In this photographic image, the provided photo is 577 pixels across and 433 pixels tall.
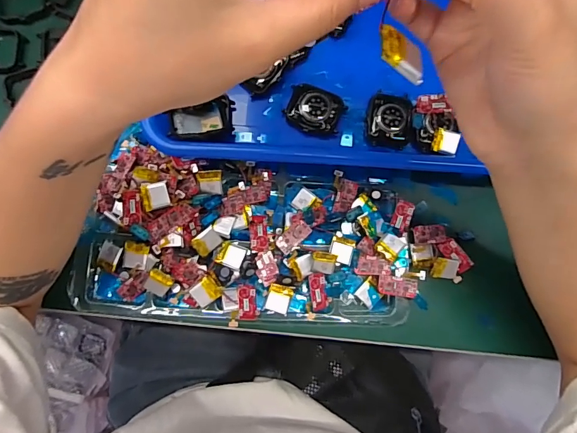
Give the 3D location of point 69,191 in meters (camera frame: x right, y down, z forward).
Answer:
(-0.110, -0.013, 0.206)

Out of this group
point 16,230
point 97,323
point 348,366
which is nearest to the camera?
point 16,230

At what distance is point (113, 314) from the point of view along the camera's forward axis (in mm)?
329

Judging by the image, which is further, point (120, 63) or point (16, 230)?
point (16, 230)

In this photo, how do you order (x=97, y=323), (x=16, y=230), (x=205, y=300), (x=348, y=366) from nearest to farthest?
(x=16, y=230)
(x=205, y=300)
(x=348, y=366)
(x=97, y=323)

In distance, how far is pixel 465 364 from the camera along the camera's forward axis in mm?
666

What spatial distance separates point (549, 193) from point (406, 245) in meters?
0.134

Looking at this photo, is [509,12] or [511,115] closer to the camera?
[509,12]

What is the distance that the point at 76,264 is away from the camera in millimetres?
317

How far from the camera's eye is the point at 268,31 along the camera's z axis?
13.9 centimetres

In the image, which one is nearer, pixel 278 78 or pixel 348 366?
pixel 278 78

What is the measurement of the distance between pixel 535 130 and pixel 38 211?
0.240 m

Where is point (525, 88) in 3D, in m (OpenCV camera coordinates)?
(0.096, -0.052, 0.166)

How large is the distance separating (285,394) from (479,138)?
0.334 m

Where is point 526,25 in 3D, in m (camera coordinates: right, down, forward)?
(0.086, -0.069, 0.148)

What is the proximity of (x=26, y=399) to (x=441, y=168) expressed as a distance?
32.4 cm

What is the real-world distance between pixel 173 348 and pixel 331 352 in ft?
0.693

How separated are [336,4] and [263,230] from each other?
20.2cm

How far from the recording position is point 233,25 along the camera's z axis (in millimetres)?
134

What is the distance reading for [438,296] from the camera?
345 mm

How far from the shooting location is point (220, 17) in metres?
0.131

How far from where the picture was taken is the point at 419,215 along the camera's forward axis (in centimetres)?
36.0

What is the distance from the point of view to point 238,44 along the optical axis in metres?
0.139
